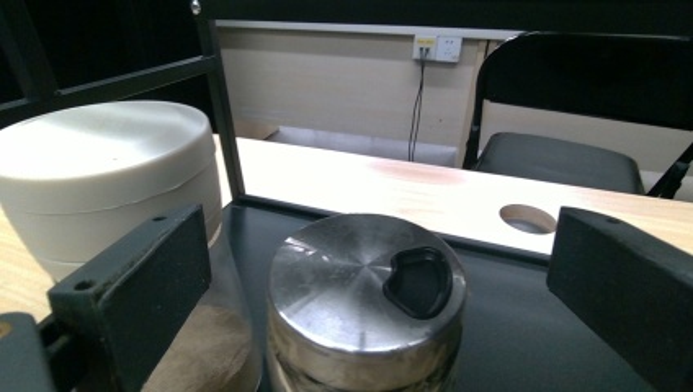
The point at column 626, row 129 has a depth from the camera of 117.9 centimetres.
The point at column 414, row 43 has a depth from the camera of 130.7 centimetres.
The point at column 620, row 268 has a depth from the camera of 7.4 centimetres.
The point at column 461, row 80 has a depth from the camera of 132.5 centimetres.
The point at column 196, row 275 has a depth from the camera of 8.8 centimetres.
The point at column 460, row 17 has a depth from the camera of 17.8 centimetres.
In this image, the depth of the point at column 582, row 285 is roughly 8.4 centimetres.
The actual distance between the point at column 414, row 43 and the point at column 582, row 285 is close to 137.1 centimetres.
